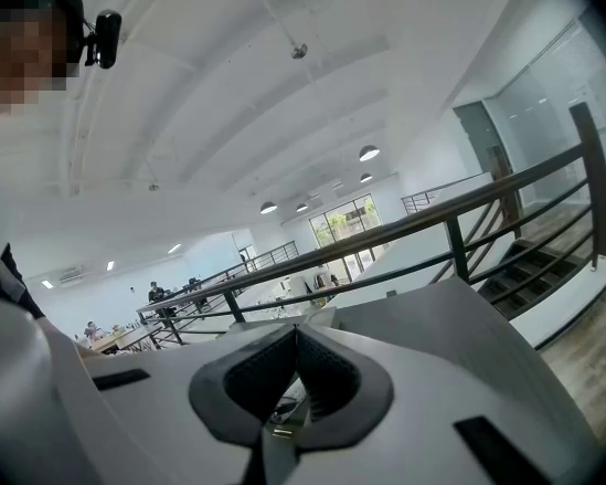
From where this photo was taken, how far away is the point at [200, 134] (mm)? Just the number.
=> 2946
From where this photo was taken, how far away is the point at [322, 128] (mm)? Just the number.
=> 4320
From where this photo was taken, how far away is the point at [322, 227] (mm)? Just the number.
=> 7630
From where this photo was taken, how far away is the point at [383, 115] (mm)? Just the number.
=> 4421
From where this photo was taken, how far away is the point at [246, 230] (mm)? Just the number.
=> 6291
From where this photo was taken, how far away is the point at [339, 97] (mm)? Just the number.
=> 3361
